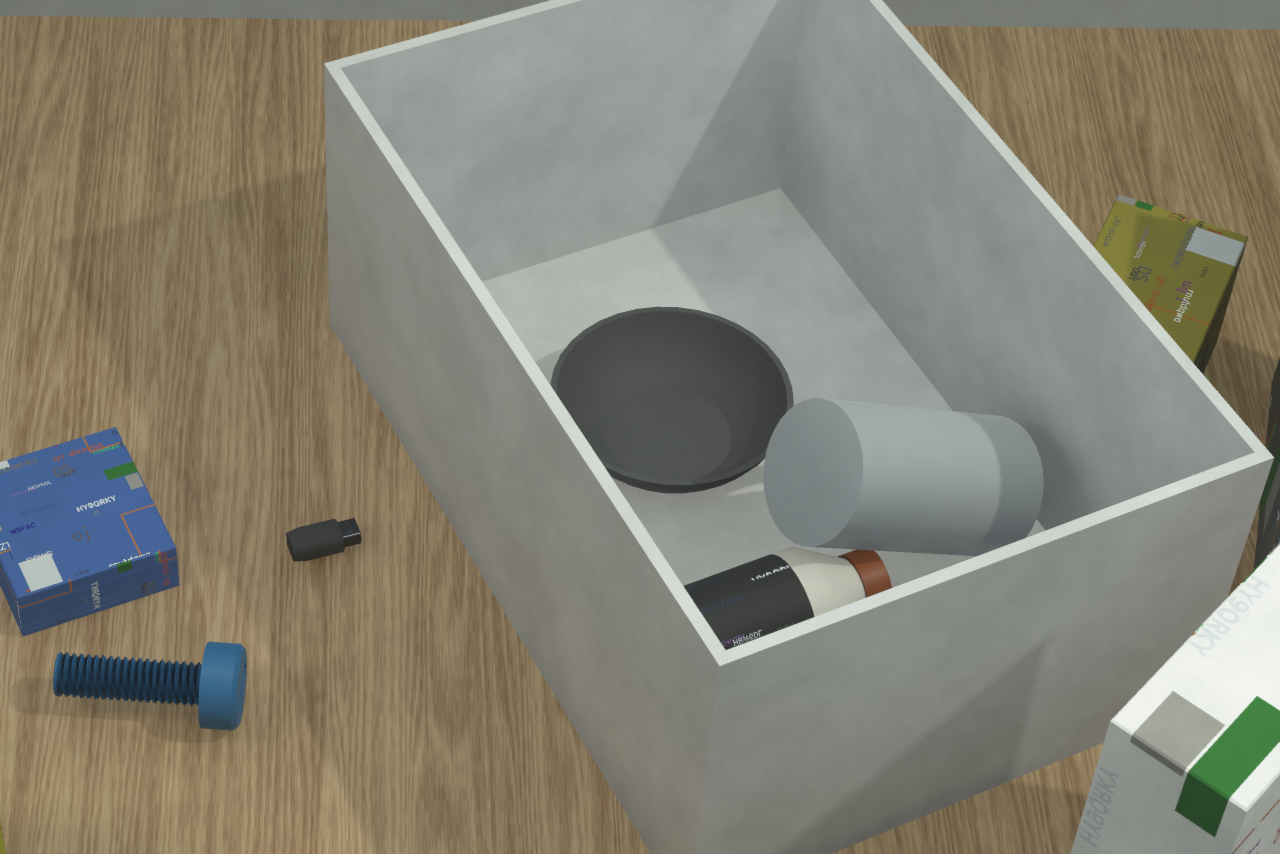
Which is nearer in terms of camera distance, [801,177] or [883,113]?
[883,113]

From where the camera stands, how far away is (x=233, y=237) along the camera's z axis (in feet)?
4.92

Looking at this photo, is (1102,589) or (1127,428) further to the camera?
(1127,428)

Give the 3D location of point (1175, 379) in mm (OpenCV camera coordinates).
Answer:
(228, -20, 1247)

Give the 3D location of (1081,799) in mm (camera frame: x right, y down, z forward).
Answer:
(195, 164, 1293)

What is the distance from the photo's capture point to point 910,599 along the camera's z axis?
114.8 cm

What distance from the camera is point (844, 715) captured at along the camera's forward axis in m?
1.19

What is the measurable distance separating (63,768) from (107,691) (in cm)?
3.8

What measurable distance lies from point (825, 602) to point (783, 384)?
14.6 cm

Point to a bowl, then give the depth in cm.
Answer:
[673,397], 143.2 cm

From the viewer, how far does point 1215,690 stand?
98.7 centimetres

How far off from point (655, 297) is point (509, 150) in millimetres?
115

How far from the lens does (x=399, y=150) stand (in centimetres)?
139.0

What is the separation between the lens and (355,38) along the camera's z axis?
63.35 inches

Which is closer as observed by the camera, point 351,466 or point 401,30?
point 351,466

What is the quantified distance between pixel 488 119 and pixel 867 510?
0.924ft

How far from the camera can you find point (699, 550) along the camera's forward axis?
137.3cm

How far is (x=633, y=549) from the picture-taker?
1.16 meters

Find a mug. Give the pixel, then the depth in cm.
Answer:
(901, 478), 128.3 cm
